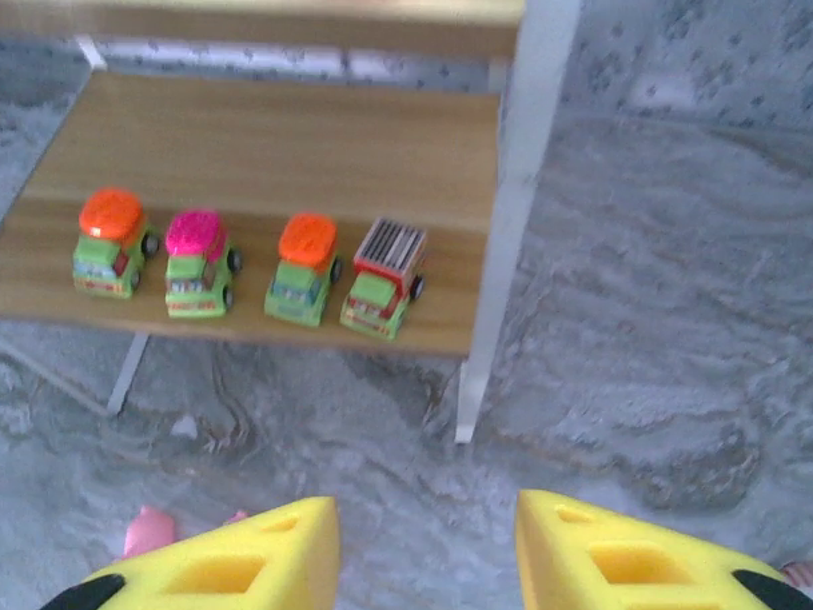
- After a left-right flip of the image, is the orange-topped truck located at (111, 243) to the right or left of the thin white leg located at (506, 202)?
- Right
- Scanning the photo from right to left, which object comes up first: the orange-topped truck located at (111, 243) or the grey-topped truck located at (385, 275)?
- The grey-topped truck
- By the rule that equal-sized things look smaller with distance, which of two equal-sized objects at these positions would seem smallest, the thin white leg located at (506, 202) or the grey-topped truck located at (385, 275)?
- The grey-topped truck
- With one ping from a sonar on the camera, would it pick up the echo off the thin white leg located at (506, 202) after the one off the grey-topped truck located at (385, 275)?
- No
